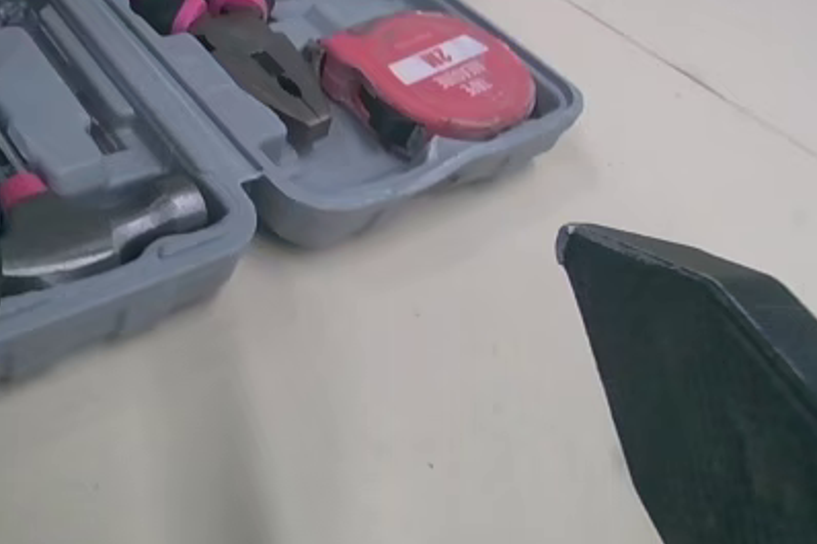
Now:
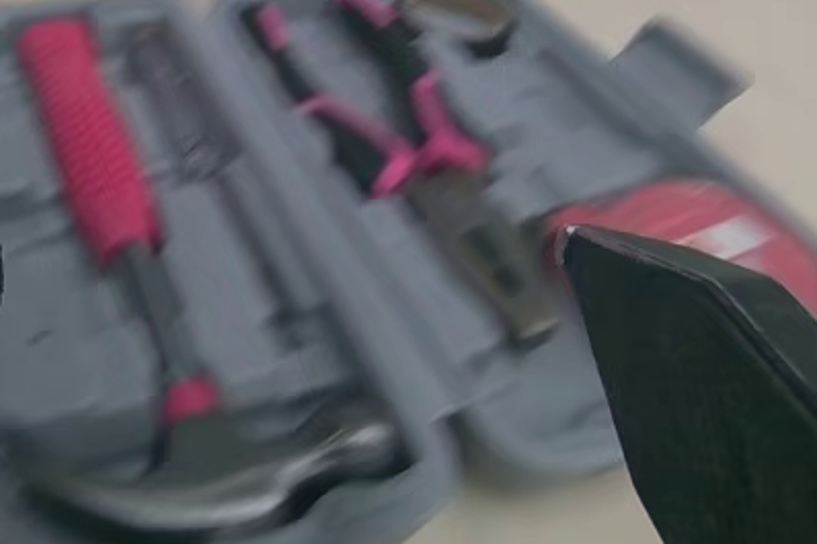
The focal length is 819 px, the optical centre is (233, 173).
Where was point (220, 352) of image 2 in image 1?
[48, 151]
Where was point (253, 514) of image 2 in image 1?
[92, 260]
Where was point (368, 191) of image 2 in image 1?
[165, 29]
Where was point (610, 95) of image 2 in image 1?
out of view
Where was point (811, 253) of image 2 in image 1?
[517, 60]
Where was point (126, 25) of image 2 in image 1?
out of view
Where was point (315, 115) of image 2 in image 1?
out of view
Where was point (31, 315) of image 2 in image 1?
out of view
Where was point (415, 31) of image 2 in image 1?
out of view
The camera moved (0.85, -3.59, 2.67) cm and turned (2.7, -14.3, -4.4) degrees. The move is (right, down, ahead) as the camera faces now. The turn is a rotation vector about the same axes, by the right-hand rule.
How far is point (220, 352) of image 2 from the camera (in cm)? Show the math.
Match in image 1: (48, 151)
Lens distortion: small
With the camera's turn undone = (48, 151) rotated by (-2.7, 14.3, 4.4) degrees = (256, 184)
Disparity in y = 184 − 352 = -168 px
Pixels from centre = 184 − 173 = 11 px
Depth = (focal length × move down − pixels from centre × move ahead) ÷ disparity = (819 × (-3.59) − 11 × 2.67) ÷ (-168) = (-2940.21 − 29.37) ÷ (-168) = -2969.58 ÷ (-168) = 17.7 cm
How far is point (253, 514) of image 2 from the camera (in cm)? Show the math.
Match in image 1: (92, 260)
Lens distortion: small
With the camera's turn undone = (92, 260) rotated by (-2.7, 14.3, 4.4) degrees = (290, 295)
Disparity in y = 295 − 514 = -219 px
Pixels from centre = 295 − 173 = 122 px
Depth = (focal length × move down − pixels from centre × move ahead) ÷ disparity = (819 × (-3.59) − 122 × 2.67) ÷ (-219) = (-2940.21 − 325.74) ÷ (-219) = -3265.95 ÷ (-219) = 14.9 cm
